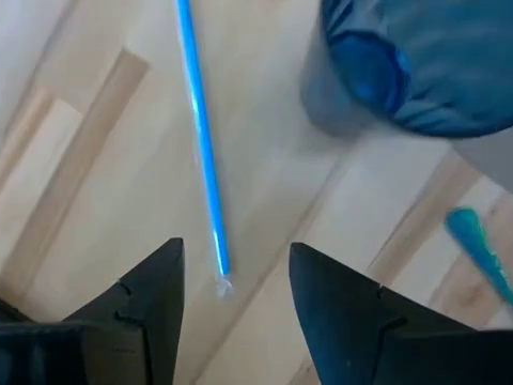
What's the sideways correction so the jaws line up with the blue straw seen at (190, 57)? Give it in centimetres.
The left/right displacement of the blue straw seen at (190, 57) relative to the tool tip is 2.3 centimetres to the left.
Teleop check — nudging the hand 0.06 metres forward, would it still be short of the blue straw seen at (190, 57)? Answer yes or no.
Yes.
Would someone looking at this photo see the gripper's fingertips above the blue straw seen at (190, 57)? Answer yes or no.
No.
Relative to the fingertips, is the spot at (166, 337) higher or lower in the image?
The spot at (166, 337) is lower in the image.
